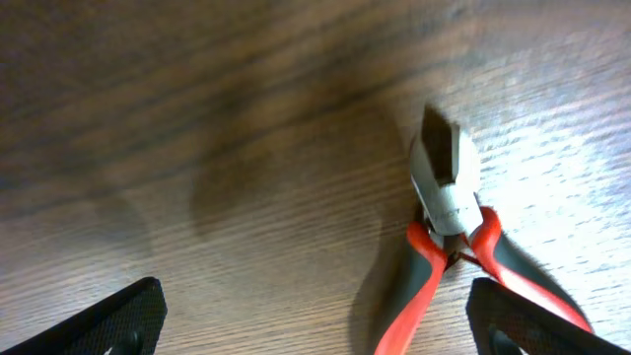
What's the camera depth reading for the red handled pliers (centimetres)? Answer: Measured from the camera, the red handled pliers is 8.9 centimetres away.
